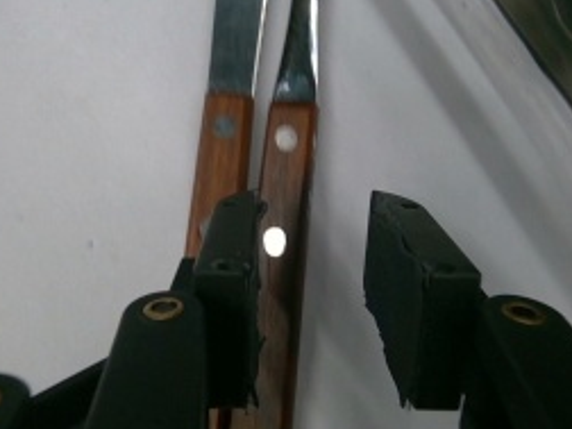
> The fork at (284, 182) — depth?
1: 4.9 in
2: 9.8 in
1
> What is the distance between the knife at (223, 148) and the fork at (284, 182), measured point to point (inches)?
0.7 in
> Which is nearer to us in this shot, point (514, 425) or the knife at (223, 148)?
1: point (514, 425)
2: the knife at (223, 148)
1
